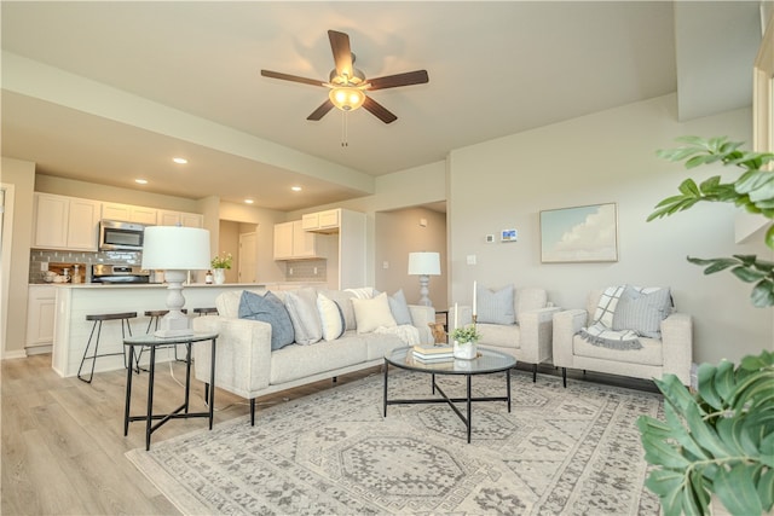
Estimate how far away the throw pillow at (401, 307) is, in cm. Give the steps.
Edges: (397, 290), (410, 324)
Actual size ≈ 37.3 cm
Size in pixels = √((410 − 397)² + (324 − 290)²) = 36 px
Focal length ≈ 370 px
Distance from the camera = focal length × actual size ÷ size in pixels = 370 × 37.3 ÷ 36 = 383.4 cm
